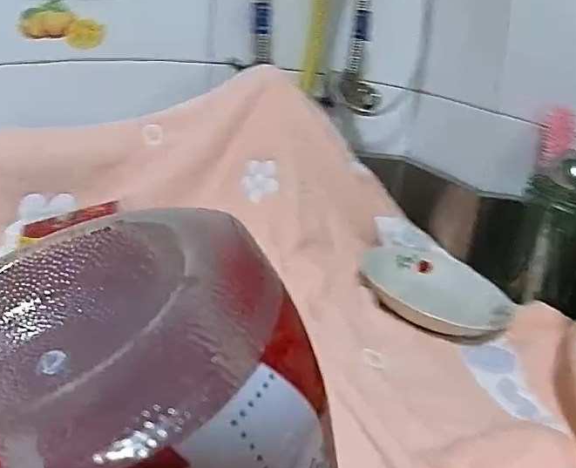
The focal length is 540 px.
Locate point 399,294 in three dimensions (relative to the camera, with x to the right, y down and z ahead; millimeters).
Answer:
(123, 61, 577)

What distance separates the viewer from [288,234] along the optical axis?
1.946ft

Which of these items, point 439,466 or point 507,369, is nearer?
point 439,466

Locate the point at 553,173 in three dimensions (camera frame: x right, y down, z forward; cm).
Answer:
(34.0, -9.1, 62.5)

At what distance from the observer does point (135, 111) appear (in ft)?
2.08

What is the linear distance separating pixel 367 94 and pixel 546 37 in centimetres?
28.7

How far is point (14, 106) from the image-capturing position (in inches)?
22.24

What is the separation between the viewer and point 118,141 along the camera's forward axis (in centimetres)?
61.1

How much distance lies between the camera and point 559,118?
67.1 cm

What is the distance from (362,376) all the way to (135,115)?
0.41m

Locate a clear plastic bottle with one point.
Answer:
[99,439]

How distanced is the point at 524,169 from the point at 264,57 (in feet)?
1.27

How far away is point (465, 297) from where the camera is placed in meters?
0.61

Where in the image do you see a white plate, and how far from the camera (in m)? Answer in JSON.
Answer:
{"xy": [430, 281], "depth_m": 0.639}

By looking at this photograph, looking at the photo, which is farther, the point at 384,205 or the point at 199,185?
the point at 384,205

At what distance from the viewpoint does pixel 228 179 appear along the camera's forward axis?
612 mm

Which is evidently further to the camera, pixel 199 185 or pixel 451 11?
pixel 451 11

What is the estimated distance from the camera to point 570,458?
0.37 meters

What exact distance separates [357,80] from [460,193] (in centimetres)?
20.2
